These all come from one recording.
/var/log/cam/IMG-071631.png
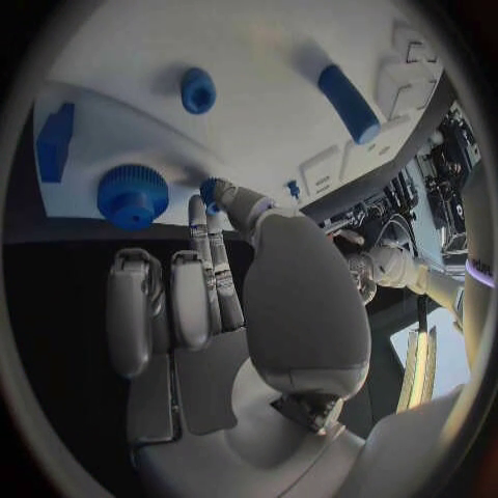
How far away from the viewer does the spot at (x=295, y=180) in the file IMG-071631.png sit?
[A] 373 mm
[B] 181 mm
B
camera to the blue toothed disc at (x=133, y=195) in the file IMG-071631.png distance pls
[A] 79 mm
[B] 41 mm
A
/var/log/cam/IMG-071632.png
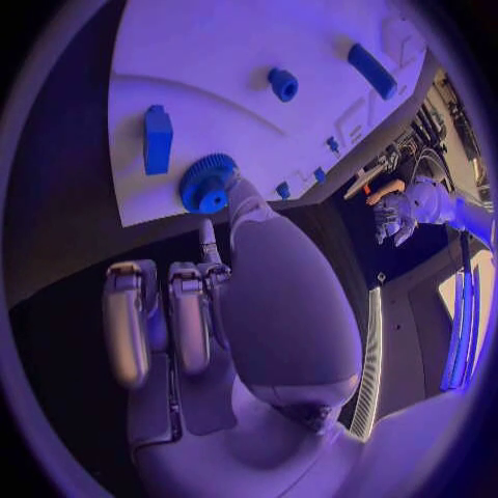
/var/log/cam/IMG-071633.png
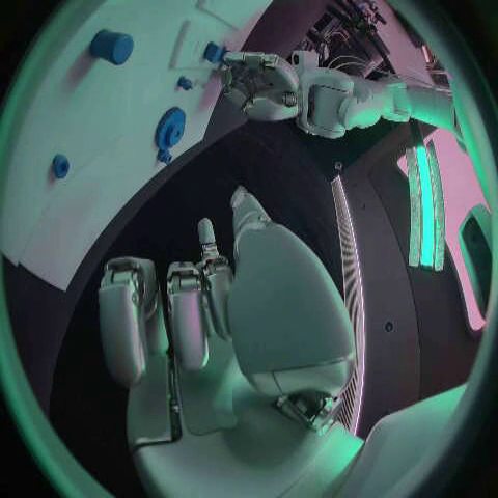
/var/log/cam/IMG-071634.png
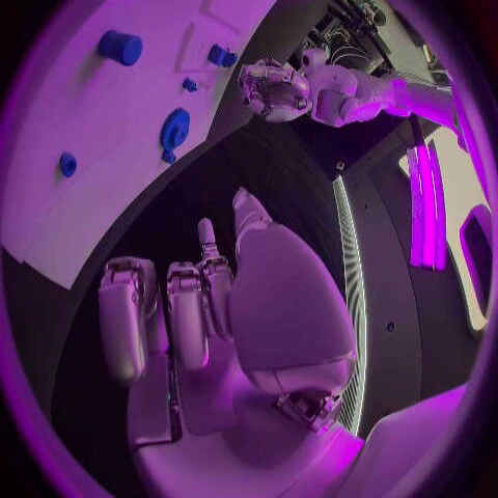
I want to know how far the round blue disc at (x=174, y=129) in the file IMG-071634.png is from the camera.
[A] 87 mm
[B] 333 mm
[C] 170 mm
C
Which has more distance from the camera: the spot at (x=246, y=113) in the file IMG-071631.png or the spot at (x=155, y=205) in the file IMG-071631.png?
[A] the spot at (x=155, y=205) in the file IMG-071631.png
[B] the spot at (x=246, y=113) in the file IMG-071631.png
A
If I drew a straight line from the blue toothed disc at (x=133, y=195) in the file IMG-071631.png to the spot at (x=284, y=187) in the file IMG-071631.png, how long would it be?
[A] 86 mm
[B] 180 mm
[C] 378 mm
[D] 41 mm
B
